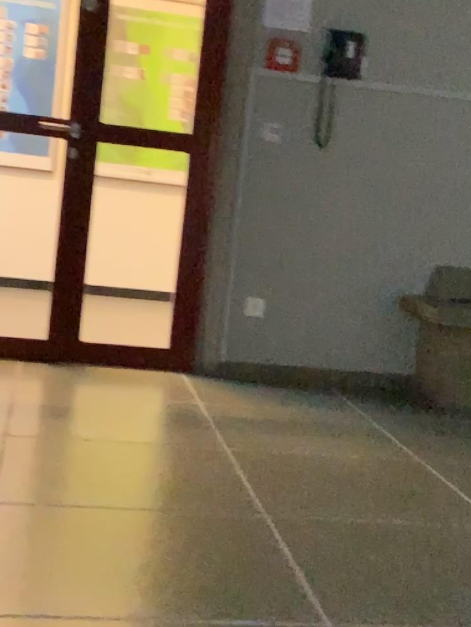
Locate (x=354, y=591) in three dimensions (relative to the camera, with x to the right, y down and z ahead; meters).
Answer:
(0.27, 0.62, 2.33)

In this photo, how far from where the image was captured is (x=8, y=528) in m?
2.48

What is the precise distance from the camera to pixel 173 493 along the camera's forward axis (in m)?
2.92

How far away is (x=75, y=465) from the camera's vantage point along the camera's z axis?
3.09m

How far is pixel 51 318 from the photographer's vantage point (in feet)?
15.5

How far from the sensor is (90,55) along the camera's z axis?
457cm

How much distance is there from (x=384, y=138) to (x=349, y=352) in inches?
40.3

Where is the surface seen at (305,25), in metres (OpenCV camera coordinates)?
(0.32, -1.31, 4.68)

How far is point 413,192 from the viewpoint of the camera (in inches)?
191

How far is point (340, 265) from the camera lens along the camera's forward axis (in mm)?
4853

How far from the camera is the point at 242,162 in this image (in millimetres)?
4714

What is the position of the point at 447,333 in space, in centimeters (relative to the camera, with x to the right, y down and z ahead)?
(94, 9, 457)

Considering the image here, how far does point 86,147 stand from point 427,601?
293 centimetres

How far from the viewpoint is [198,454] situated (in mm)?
3365
